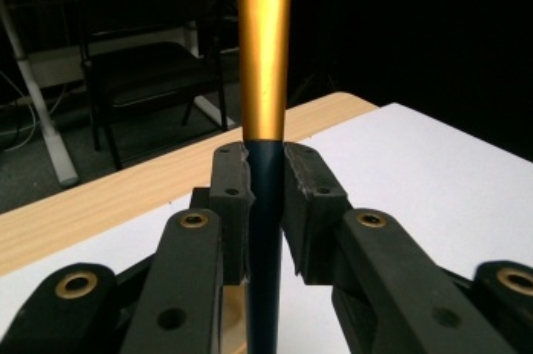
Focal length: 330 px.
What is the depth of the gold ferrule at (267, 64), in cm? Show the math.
Physical span ≈ 1.2 cm
Opposite edges: (240, 64), (286, 64)
Span in the image = 286 − 240 = 46 px
Distance from the camera = focal length × physical span ÷ span in the image = 330 × 1.2 ÷ 46 = 8.6 cm
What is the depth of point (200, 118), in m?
1.68
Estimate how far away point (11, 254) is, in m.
0.31
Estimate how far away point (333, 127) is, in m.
0.46
